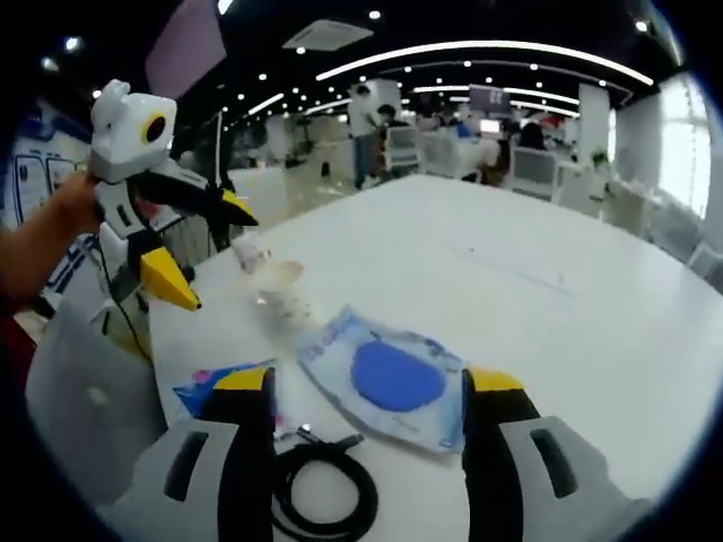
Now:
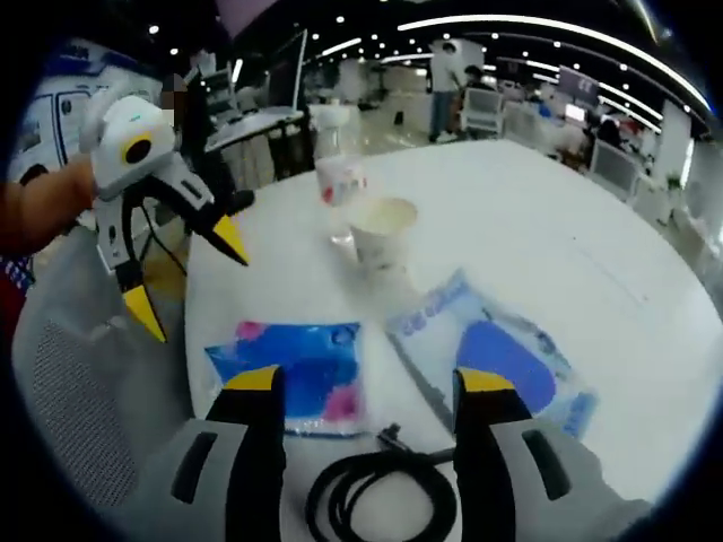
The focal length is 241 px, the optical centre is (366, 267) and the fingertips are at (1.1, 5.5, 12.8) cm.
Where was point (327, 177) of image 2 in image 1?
[240, 253]
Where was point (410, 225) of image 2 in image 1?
[297, 280]
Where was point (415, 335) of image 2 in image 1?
[317, 360]
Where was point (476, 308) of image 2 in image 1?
[365, 333]
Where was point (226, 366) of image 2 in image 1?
[190, 400]
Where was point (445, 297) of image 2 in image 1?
[336, 329]
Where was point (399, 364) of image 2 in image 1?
[309, 382]
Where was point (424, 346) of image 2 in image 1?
[325, 367]
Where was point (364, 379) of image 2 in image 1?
[284, 397]
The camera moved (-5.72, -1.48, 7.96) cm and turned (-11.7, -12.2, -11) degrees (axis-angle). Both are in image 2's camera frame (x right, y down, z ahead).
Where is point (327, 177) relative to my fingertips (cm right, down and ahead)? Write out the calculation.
In image 1: (240, 253)
Lens distortion: too large to triangulate
Estimated depth ≈ 25.7 cm
Right of the camera ≈ -4.4 cm
Down from the camera ≈ -10.1 cm
Offset = (right, down, depth) - fingertips = (-4.4, -10.1, 25.7) - (1.1, 5.5, 12.8) = (-5.5, -15.6, 12.9) cm
Between the fingers? no
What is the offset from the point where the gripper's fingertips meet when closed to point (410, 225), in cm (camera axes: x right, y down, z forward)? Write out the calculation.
In image 1: (297, 280)
Lens distortion: too large to triangulate
Estimated depth ≈ 21.2 cm
Right of the camera ≈ 4.0 cm
Down from the camera ≈ -3.8 cm
Offset = (right, down, depth) - fingertips = (4.0, -3.8, 21.2) - (1.1, 5.5, 12.8) = (2.9, -9.3, 8.4) cm
Between the fingers? no
